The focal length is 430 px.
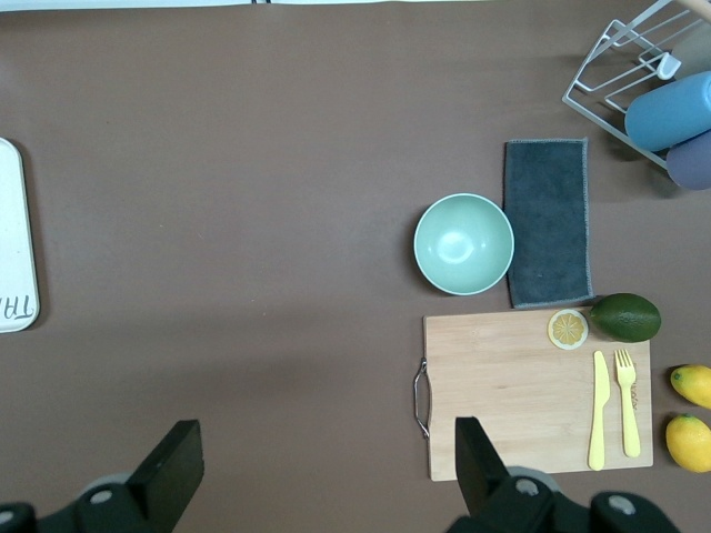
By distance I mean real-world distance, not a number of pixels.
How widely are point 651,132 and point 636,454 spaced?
1.483ft

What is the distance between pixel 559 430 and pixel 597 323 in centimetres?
16.6

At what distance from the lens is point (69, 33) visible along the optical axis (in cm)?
58.2

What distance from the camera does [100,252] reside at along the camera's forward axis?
590 mm

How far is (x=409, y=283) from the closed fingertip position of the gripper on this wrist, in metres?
0.457

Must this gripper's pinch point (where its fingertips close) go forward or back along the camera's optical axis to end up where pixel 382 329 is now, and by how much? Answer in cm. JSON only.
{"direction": "forward", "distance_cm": 44.7}

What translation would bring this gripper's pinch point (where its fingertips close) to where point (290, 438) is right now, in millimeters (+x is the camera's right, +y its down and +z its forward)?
(-85, 181, 443)

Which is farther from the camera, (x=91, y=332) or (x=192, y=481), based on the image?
(x=91, y=332)

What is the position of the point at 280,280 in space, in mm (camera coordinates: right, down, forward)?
(-108, 17, 603)

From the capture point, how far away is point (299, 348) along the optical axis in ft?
1.987

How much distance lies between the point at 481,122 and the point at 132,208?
0.504m

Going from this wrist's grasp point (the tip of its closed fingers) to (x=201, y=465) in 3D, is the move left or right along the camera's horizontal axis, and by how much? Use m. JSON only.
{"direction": "left", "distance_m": 0.043}

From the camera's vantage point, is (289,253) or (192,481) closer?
(192,481)

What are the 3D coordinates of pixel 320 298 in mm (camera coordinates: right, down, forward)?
(-53, 42, 606)

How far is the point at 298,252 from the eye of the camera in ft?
1.979

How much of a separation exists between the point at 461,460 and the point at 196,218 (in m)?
0.540

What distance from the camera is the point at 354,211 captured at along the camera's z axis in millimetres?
606

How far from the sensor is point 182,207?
0.594 m

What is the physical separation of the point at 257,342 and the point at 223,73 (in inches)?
14.85

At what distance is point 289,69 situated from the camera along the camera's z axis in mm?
597

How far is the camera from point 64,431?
592 millimetres

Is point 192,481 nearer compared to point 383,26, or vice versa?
point 192,481

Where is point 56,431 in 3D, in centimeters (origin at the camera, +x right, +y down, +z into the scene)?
(-41.9, 22.7, 59.1)

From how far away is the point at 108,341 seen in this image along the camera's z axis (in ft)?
1.945

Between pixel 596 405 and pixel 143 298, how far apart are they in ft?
2.167
